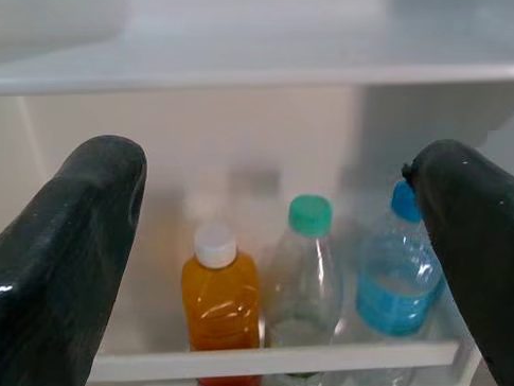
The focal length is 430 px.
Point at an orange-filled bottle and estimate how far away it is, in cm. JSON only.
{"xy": [220, 284], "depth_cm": 31.7}
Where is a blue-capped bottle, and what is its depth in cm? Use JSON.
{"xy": [400, 277], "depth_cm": 31.1}
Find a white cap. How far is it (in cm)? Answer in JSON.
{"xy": [213, 242], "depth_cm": 32.1}
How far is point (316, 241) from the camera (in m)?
0.309
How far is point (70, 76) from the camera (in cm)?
20.5
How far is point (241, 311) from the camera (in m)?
0.322
